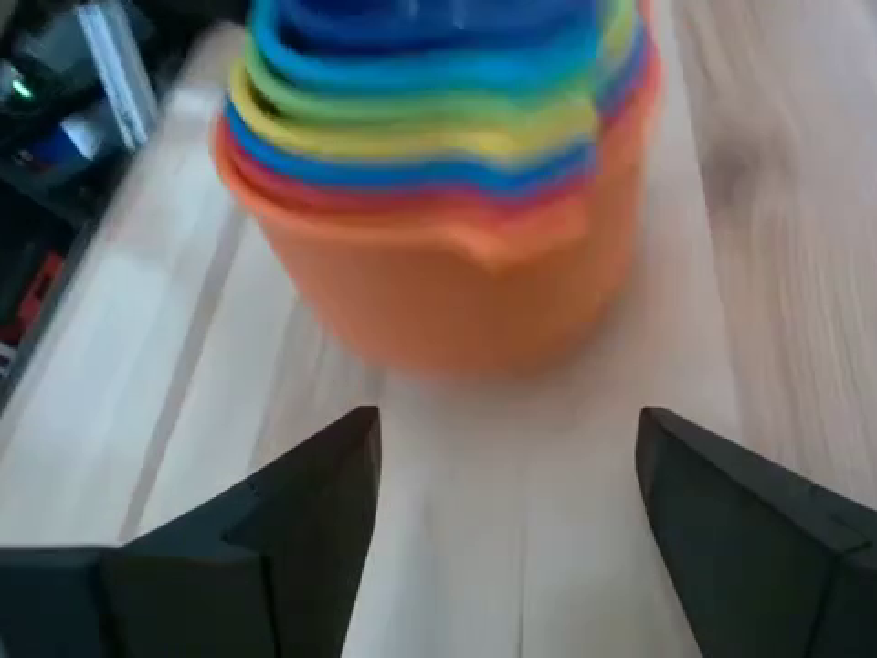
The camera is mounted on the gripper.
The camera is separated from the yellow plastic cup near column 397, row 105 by 10 cm.
